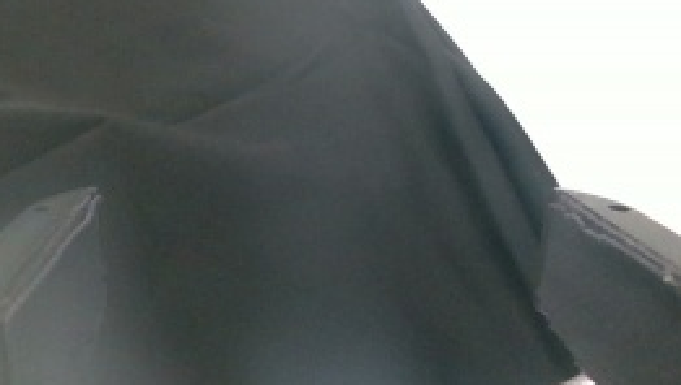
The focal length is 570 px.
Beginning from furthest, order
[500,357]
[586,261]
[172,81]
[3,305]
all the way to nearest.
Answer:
[172,81] > [500,357] > [586,261] > [3,305]

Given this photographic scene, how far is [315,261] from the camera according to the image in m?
0.164

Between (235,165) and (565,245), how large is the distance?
0.106m

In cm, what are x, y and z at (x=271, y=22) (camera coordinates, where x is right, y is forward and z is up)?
(-2.6, 20.9, 6.4)

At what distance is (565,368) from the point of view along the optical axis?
0.483ft

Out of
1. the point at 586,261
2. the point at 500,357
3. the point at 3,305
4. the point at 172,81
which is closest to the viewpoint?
the point at 3,305

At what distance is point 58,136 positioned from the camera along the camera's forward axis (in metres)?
0.180

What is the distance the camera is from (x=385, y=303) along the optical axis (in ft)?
0.519

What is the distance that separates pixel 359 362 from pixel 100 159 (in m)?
0.102

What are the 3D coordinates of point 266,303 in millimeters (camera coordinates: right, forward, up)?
(-21, 159, -31)

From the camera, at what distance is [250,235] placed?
0.165 metres

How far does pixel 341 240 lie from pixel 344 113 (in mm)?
45

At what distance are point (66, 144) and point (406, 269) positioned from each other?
117 millimetres

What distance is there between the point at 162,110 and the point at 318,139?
0.178 feet

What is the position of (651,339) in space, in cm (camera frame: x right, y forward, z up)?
(3.8, 7.5, -1.8)

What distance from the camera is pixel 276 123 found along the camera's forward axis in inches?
7.32

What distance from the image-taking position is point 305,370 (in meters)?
0.151

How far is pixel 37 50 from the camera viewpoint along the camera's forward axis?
0.207m

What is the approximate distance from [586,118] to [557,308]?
4.13 inches

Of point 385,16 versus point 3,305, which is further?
point 385,16

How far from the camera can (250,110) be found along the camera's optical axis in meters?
0.188

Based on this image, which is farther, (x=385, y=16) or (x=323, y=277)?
(x=385, y=16)

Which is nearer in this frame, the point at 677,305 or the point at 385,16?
the point at 677,305
